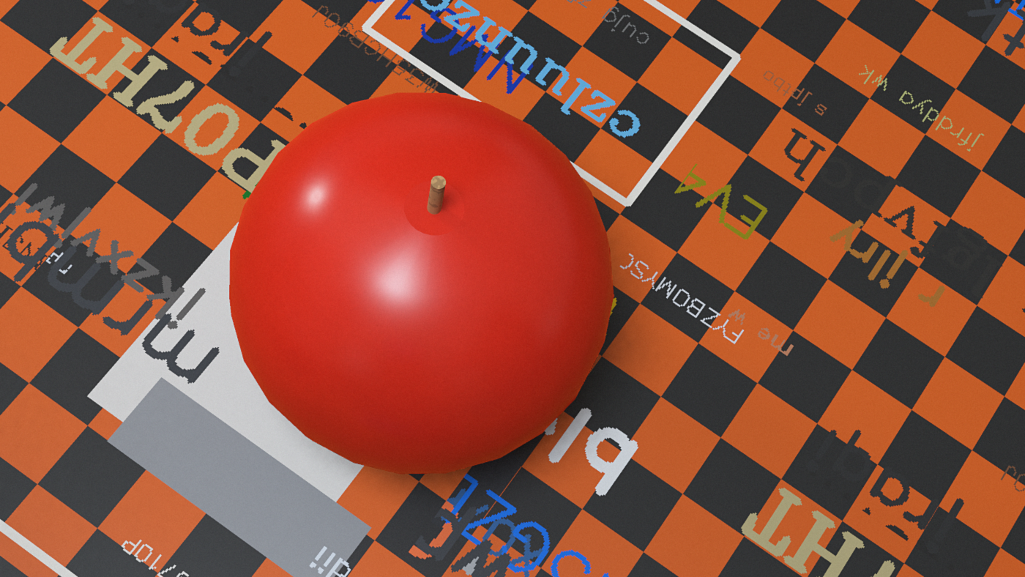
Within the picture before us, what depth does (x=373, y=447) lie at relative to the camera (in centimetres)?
30.7

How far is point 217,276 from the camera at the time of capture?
0.36 m

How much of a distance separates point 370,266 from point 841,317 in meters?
0.12

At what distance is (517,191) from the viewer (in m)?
0.30

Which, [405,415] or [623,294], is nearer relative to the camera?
[405,415]

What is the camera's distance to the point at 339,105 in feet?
1.24

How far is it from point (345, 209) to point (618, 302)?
89 mm

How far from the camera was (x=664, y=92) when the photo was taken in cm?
38.8

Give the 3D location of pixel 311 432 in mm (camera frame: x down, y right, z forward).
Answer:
(27, -37, 313)

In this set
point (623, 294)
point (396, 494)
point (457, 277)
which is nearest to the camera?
point (457, 277)

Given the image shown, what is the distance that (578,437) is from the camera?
354 millimetres

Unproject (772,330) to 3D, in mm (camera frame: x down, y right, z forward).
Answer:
(9, 56, 368)

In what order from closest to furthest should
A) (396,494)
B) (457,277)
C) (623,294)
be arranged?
(457,277)
(396,494)
(623,294)

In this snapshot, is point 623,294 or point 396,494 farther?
point 623,294

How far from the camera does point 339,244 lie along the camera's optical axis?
0.29 metres

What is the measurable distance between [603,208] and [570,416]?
4.9cm

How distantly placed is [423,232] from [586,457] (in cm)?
8.0

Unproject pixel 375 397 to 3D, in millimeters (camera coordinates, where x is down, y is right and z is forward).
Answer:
(19, -24, 297)

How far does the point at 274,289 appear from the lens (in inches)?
11.80

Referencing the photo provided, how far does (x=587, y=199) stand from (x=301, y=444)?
0.264 ft

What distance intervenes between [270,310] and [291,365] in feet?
0.04

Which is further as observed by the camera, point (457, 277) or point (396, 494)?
point (396, 494)

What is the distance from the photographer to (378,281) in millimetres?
292
